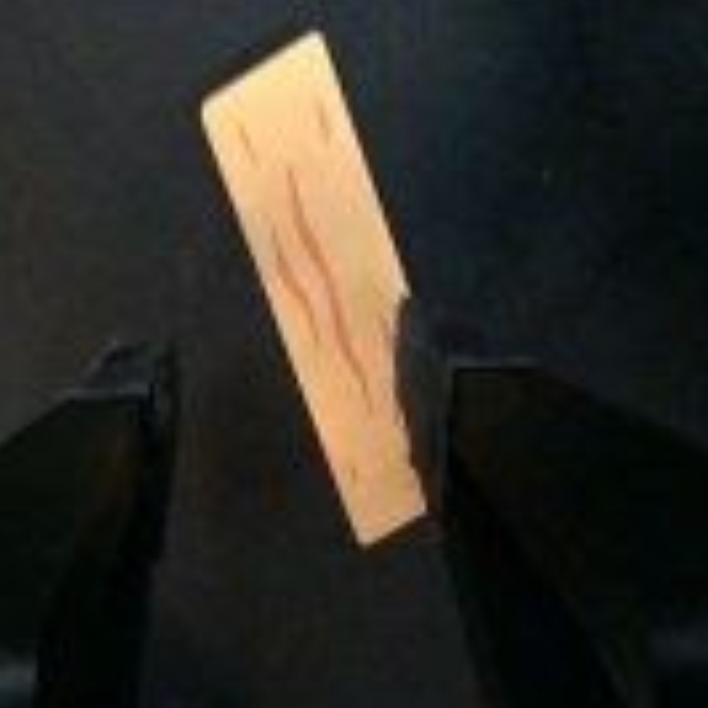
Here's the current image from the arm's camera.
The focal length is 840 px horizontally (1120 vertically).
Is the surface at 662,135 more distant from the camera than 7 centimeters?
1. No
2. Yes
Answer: 2
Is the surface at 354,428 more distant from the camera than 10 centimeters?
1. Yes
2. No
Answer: 1
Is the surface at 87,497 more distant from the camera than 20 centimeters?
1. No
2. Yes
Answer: 1
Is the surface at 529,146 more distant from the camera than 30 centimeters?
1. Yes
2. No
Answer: 2
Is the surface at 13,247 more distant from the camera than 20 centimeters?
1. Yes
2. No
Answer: 2
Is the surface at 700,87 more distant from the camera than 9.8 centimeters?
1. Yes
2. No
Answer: 1
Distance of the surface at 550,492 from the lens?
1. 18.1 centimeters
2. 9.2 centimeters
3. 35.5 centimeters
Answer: 2
